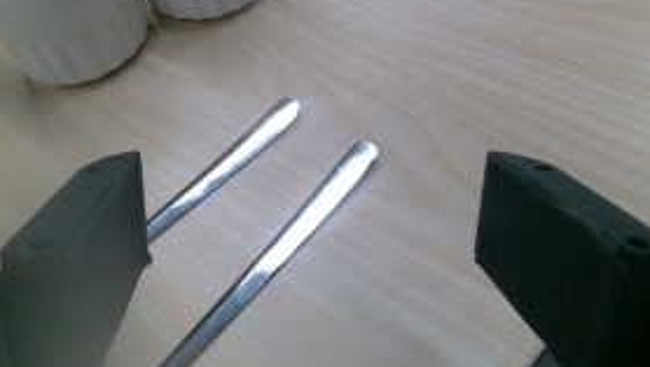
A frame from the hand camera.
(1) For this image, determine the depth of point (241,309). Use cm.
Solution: That's 15.4 cm.
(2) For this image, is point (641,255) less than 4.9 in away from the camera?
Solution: Yep
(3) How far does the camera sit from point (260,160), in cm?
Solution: I'd estimate 18.2 cm.
